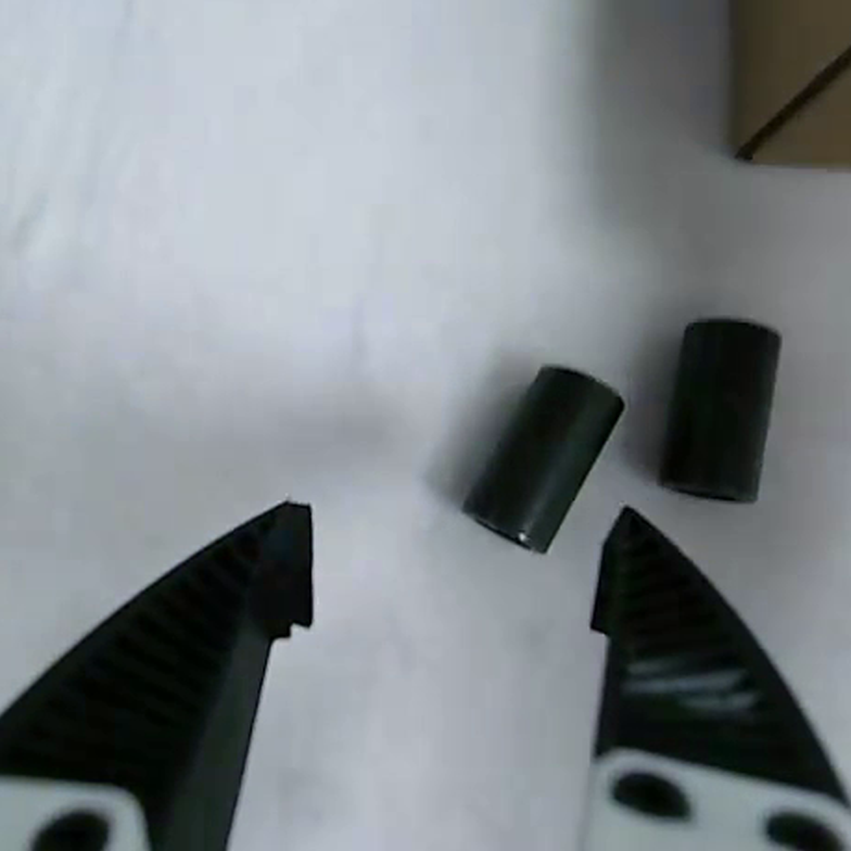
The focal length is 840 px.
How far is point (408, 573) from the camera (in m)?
0.162
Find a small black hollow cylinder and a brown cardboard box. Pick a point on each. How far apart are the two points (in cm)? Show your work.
Small black hollow cylinder: at (527, 486), depth ≈ 15.0 cm
Brown cardboard box: at (840, 45), depth ≈ 14.2 cm
Offset across the image ≈ 9.1 cm
Depth offset = 15.0 - 14.2 = 0.8 cm
Straight-line distance = √(offset across the image² + depth offset²) = √(9.1² + 0.8²) = 9.1 cm
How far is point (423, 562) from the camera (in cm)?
16.2
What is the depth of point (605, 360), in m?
0.167
